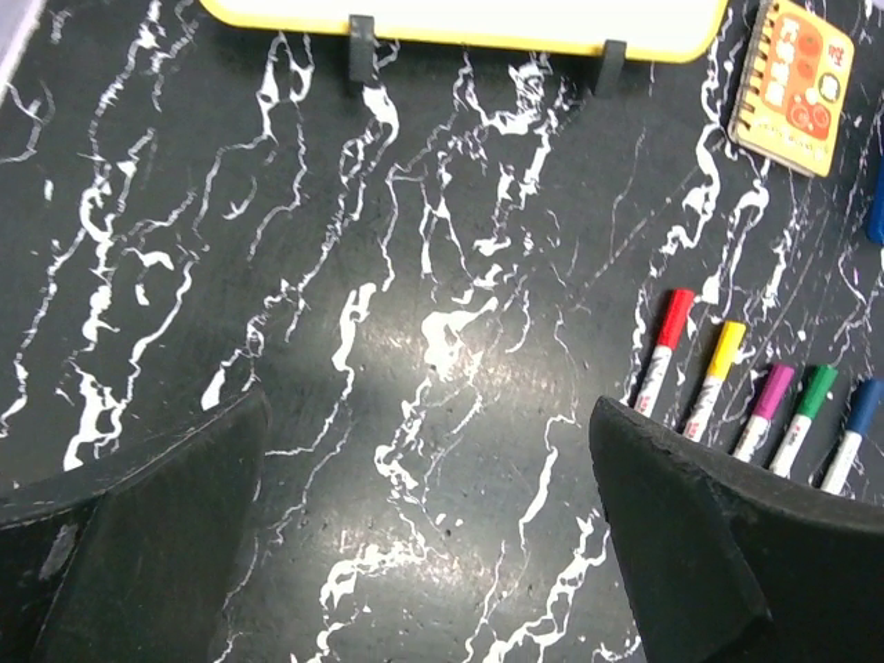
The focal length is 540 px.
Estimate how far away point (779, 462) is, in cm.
36.6
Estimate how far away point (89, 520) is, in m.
0.073
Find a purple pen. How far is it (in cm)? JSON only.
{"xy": [781, 373], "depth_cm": 36.0}
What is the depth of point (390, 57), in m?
0.316
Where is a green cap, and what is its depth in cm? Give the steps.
Pixel: (823, 376)
Edge pixels: (805, 414), (829, 366)
Size in pixels = √((829 - 805)² + (414 - 366)²) = 54 px
Actual size ≈ 3.8 cm
Depth = focal length × actual size / size in pixels = 540 × 3.8 / 54 = 38.0 cm
